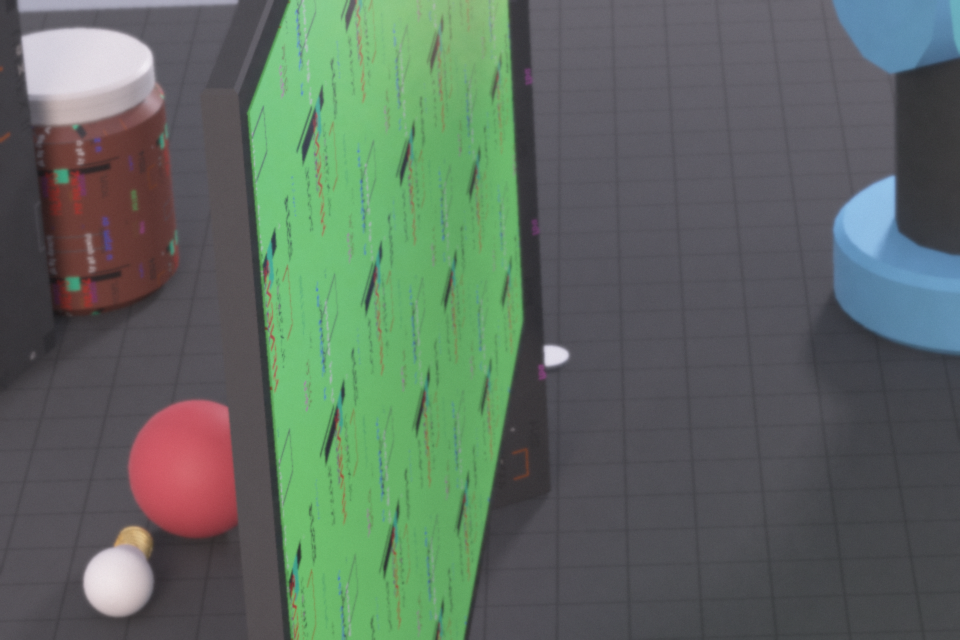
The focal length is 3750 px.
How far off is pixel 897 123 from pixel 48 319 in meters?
0.37

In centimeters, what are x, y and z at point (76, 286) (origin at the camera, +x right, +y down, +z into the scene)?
(-17.4, -1.4, 161.7)

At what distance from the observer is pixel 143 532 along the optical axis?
142.1 centimetres

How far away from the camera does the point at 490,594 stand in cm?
140.4

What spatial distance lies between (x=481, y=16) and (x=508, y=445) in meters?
0.25

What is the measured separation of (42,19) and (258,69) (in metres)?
1.16

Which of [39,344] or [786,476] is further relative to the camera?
[39,344]

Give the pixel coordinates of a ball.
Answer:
(186, 470)

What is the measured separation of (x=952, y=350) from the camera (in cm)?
155.4

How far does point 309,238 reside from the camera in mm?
872

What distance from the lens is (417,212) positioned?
107.6cm

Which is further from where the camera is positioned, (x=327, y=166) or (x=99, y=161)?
(x=99, y=161)

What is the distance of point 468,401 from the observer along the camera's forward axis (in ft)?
3.97

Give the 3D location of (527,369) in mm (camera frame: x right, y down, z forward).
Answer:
(18, 19, 1442)

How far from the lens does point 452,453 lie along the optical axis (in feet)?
3.82

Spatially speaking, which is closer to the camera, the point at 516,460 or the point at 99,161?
the point at 516,460

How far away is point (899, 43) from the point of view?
1.51 m

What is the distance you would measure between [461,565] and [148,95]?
481 mm
